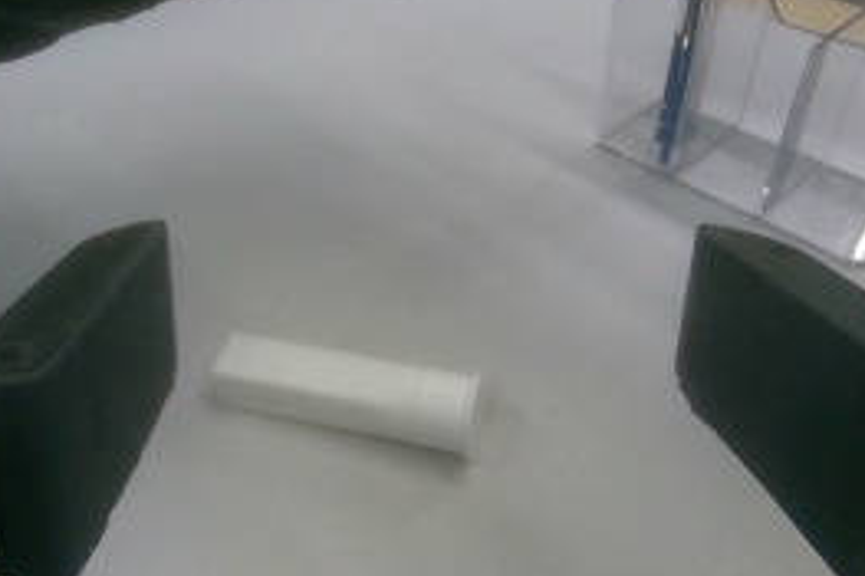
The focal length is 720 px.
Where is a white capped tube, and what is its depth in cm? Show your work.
Pixel: (350, 393)
Endpoints: (211, 371), (477, 417)
Size in pixels = sqrt((477 - 211)^2 + (417 - 371)^2) = 270 px
Actual size ≈ 8.9 cm
Distance = focal length * actual size / size in pixels = 720 * 8.9 / 270 = 23.7 cm
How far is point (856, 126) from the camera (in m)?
0.247
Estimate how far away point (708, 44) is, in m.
0.277
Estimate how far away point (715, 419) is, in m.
0.093
